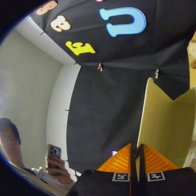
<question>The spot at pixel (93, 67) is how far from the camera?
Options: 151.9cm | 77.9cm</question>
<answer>151.9cm</answer>
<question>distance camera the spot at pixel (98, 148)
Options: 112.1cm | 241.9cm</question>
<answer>112.1cm</answer>
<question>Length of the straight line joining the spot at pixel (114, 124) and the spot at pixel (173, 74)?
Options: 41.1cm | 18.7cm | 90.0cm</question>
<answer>90.0cm</answer>
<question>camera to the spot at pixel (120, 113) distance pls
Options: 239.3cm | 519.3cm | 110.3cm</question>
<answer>110.3cm</answer>
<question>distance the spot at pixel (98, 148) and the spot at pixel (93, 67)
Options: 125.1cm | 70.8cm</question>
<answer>125.1cm</answer>
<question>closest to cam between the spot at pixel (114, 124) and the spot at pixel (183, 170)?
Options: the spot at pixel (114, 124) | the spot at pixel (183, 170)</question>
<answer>the spot at pixel (183, 170)</answer>
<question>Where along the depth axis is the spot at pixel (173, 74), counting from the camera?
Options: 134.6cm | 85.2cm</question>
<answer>85.2cm</answer>
